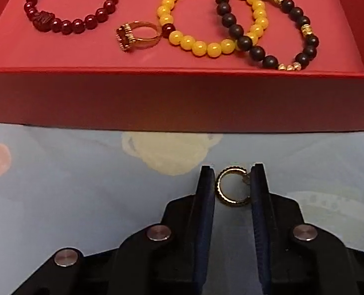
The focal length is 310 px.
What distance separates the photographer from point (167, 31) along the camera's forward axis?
6.11 inches

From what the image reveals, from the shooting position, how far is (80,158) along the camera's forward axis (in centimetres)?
13.7

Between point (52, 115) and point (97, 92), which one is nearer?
point (97, 92)

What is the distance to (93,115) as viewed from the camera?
0.13 m

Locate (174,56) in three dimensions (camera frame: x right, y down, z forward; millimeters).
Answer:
(-5, -47, 155)

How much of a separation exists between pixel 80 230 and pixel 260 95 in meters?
0.09

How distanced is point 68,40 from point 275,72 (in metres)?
0.12

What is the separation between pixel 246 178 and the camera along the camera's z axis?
0.13m

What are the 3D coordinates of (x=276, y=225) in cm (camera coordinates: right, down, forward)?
(2.7, 2.3, 8.4)

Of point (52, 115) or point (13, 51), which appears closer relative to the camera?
point (52, 115)

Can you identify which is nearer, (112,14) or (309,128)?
(309,128)

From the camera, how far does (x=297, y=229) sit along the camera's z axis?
0.259ft

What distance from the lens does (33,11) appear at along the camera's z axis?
0.538 feet

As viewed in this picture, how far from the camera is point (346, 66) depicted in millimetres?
149

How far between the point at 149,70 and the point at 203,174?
1.86 inches

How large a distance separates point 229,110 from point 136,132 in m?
0.05

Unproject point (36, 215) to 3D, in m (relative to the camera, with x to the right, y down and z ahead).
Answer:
(-0.067, 0.033, 0.128)

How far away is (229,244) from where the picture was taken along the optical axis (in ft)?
0.40

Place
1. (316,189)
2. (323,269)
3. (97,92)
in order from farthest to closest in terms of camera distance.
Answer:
1. (316,189)
2. (97,92)
3. (323,269)

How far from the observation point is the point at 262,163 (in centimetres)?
13.4

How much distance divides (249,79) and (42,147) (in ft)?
0.34

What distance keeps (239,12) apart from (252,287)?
14.8cm

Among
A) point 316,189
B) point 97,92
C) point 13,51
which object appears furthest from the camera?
point 13,51
